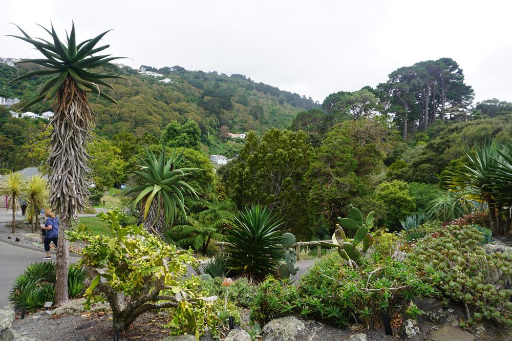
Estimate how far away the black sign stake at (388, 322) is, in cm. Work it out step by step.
Opposite edges: (385, 311), (389, 335)
Real size ≈ 30.3 cm
Apparent size = √((389 − 385)² + (335 − 311)²) = 24 px
Focal length ≈ 300 px
Depth = focal length × real size / apparent size = 300 × 30.3 / 24 = 378.8 cm
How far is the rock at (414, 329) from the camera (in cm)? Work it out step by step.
Opposite edges: (411, 318), (411, 340)
Real size ≈ 26.3 cm
Apparent size = 340 − 318 = 22 px
Depth = focal length × real size / apparent size = 300 × 26.3 / 22 = 358.6 cm
